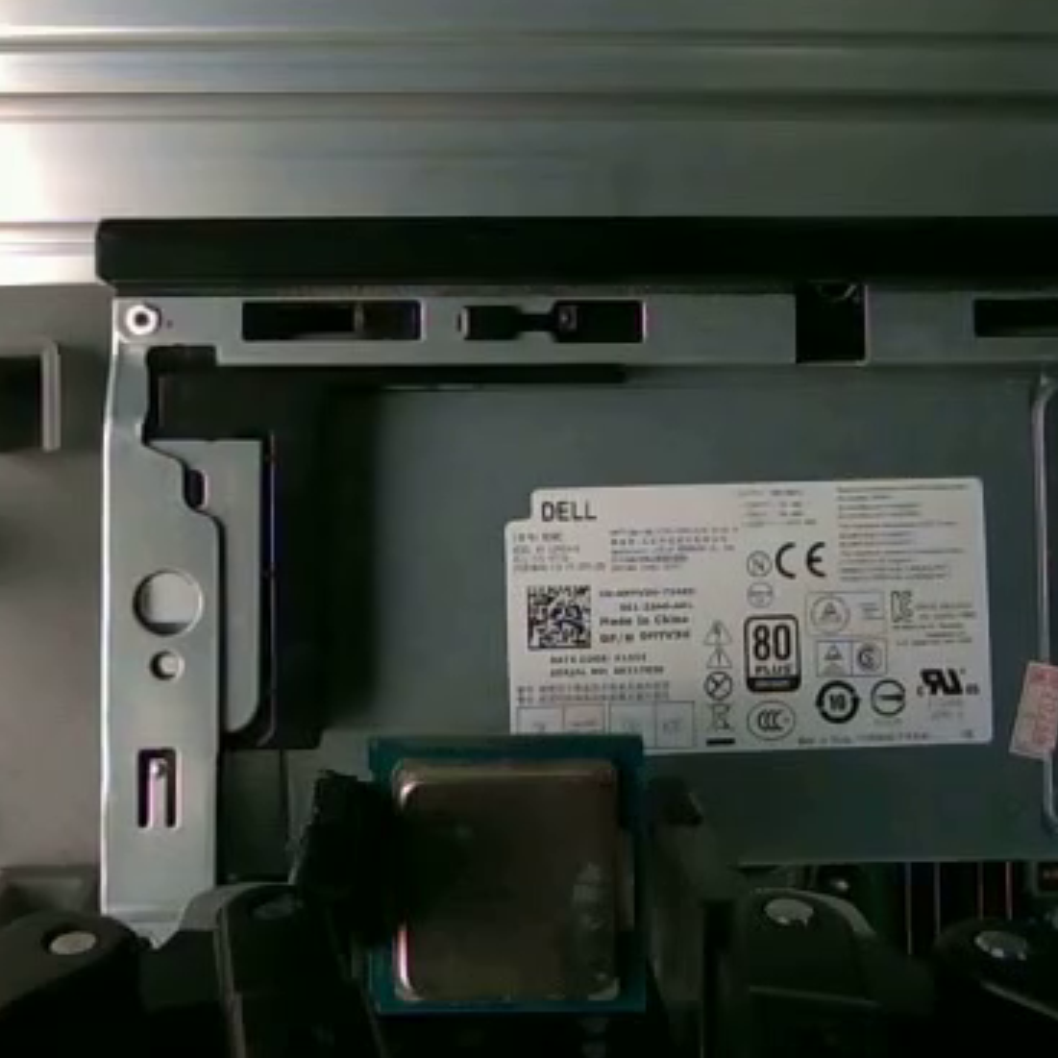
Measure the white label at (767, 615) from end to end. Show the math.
True size: about 7.6 cm
Edges: (511, 623), (984, 610)
Apparent size = sqrt((984 - 511)^2 + (623 - 610)^2) = 473 px
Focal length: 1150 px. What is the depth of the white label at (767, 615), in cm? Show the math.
Distance = focal length * true size / apparent size = 1150 * 7.6 / 473 = 18.5 cm
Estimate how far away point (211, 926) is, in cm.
11.3
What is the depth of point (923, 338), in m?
0.174
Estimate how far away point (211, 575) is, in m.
0.166
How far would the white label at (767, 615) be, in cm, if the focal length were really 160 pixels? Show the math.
Distance = focal length * true size / apparent size = 160 * 7.6 / 473 = 2.6 cm
